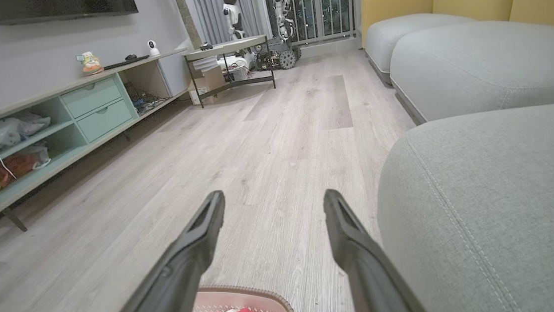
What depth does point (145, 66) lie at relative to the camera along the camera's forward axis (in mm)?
2104

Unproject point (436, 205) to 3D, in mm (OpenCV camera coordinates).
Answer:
(208, 65, 328)

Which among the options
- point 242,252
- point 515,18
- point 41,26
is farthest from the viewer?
point 41,26

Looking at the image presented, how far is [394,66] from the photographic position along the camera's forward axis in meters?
1.516

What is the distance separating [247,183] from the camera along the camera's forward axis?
42.38 inches

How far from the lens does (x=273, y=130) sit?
5.042 feet

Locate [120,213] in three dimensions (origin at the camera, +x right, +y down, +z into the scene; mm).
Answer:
(-690, 255, 1078)

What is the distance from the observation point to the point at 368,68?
242.6 cm

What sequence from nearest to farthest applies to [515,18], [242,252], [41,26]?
[242,252], [515,18], [41,26]

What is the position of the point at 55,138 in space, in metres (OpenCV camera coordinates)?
(-1.368, -0.106, 1.481)

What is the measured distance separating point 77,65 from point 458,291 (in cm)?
238.4

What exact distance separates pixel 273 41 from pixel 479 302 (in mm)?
3442

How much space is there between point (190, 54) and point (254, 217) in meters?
1.873

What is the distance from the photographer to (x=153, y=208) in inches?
41.70

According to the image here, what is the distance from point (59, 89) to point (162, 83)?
93.9 cm

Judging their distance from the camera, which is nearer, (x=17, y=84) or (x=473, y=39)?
(x=473, y=39)

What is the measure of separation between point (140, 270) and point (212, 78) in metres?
2.008

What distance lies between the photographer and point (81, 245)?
3.085 feet

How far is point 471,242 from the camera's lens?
10.58 inches

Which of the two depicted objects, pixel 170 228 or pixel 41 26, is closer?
pixel 170 228

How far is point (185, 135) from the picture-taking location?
1802 mm

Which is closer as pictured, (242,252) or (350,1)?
(242,252)

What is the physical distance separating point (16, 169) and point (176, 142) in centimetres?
83.0
